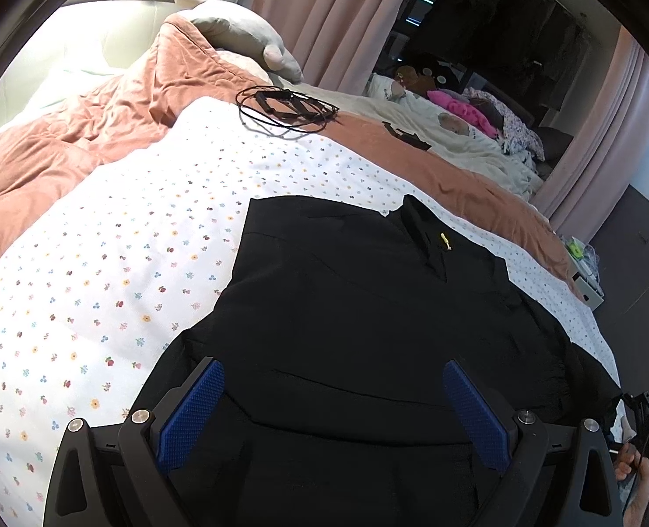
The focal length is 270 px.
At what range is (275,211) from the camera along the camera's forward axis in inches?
13.02

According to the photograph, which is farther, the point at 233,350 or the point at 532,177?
the point at 532,177

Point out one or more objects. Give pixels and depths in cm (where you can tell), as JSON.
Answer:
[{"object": "grey pillow", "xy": [238, 35]}, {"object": "flowered white bedspread", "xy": [124, 258], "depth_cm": 22.0}, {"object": "black jacket", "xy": [373, 319], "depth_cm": 25.6}, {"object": "salmon quilt", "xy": [89, 122]}]

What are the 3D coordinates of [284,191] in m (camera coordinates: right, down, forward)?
(-0.063, -0.113, 0.407)

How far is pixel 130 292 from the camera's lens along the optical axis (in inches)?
7.79

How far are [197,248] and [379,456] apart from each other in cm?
26.3

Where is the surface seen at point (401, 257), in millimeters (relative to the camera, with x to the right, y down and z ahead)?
(105, -8, 352)

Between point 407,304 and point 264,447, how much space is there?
0.21 m

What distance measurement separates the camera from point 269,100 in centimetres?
51.6

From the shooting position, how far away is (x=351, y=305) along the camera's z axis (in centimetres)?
26.0

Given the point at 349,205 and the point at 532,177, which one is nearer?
the point at 349,205

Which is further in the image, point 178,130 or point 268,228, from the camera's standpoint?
point 178,130

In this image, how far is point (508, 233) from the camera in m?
0.56

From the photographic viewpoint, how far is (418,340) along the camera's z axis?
0.26 m

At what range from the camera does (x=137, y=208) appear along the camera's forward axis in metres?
0.27

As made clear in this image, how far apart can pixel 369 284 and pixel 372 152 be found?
0.37 meters

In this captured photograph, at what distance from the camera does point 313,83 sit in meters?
1.16

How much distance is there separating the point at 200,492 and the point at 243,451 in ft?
0.14
